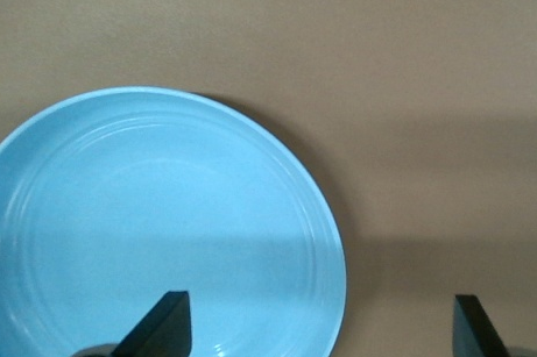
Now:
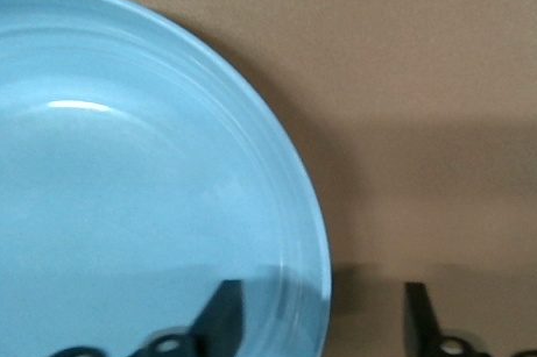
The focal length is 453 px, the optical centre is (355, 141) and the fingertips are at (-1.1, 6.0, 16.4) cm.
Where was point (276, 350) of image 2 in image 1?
[322, 292]
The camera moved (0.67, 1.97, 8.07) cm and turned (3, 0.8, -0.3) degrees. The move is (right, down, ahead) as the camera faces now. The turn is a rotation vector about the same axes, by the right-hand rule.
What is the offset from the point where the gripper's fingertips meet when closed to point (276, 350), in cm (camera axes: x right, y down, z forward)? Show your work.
In image 1: (322, 292)
Lens distortion: small
With the camera's turn undone = (322, 292) rotated by (-3, -0.8, 0.3) degrees = (314, 319)
Disparity in x = 314 − 276 = 38 px
Pixels from centre = 314 − 355 = -41 px
Depth = (focal length × move right − pixels from centre × move ahead) / disparity = (453 × 0.67 − (-41) × 8.07) / 38 = (303.51 − (-330.87)) / 38 = 634.38 / 38 = 16.7 cm
Right of the camera = (x − centre x) × depth / focal length = (276 − 355) × 16.7 / 453 = -2.9 cm
Down from the camera = (y − centre y) × depth / focal length = (350 − 141) × 16.7 / 453 = 7.7 cm
From the fingertips = (right, down, depth) − fingertips = (-2.9, 7.7, 16.7) − (-1.1, 6.0, 16.4) = (-1.8, 1.7, 0.3) cm
Between the fingers? no
